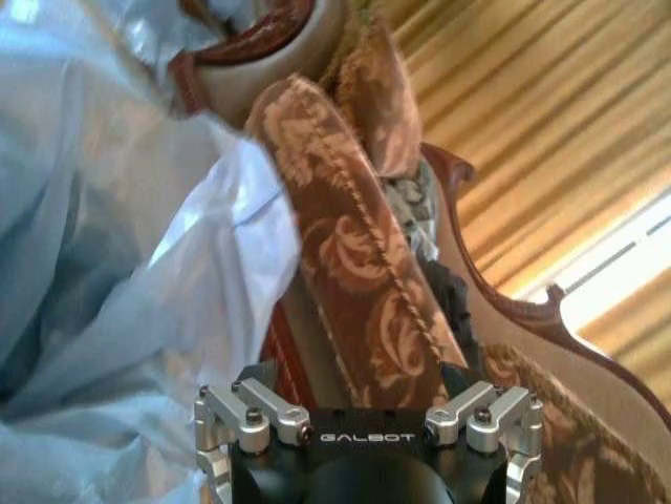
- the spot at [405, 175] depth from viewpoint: 136 centimeters
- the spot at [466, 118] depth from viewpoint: 223 centimeters
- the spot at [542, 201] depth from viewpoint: 203 centimeters
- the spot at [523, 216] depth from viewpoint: 204 centimeters
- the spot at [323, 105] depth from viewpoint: 81 centimeters
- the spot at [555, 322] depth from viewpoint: 147 centimeters
